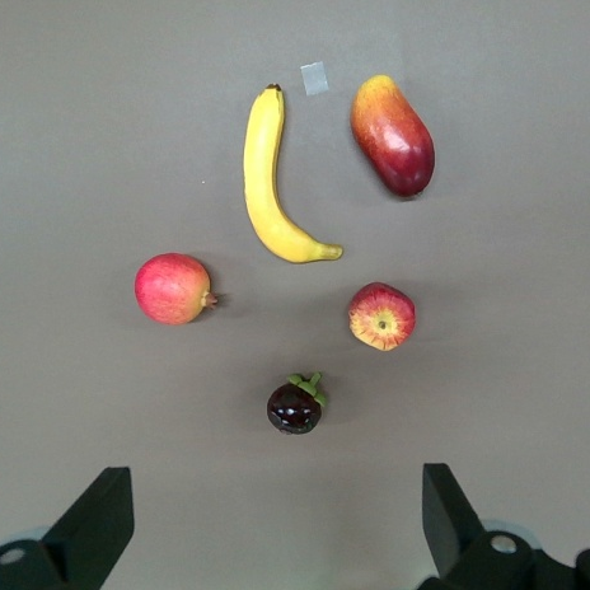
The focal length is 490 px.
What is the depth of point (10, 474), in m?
0.649
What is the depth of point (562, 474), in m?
0.601
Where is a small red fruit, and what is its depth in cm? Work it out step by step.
Pixel: (173, 284)
Edge pixels: (138, 300), (209, 276)
Size in pixels = sqrt((209 - 138)^2 + (300 - 276)^2) = 75 px
True size: about 7.8 cm
Depth = focal length * true size / size in pixels = 490 * 7.8 / 75 = 51.0 cm
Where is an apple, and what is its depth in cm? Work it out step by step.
Pixel: (379, 310)
Edge pixels: (351, 301), (411, 331)
Size in pixels = sqrt((411 - 351)^2 + (331 - 301)^2) = 67 px
True size: about 7.0 cm
Depth = focal length * true size / size in pixels = 490 * 7.0 / 67 = 51.2 cm
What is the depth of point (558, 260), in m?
0.541
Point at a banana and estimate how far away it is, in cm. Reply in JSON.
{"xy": [280, 234], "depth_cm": 53.3}
